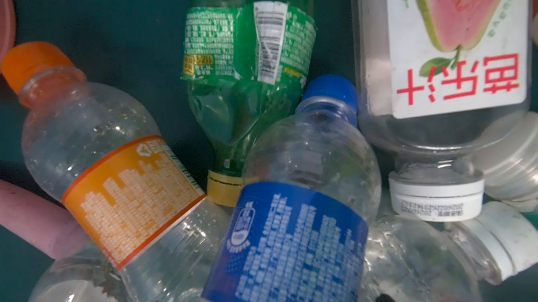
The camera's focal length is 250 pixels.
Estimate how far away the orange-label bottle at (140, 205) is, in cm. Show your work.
Real size ≈ 4.1 cm
Opposite edges: (102, 158), (163, 233)
Size in pixels = √((163 − 102)² + (233 − 158)²) = 97 px
Depth = focal length × real size ÷ size in pixels = 250 × 4.1 ÷ 97 = 10.6 cm
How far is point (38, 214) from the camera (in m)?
0.151
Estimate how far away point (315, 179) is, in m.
0.089
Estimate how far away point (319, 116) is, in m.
0.111
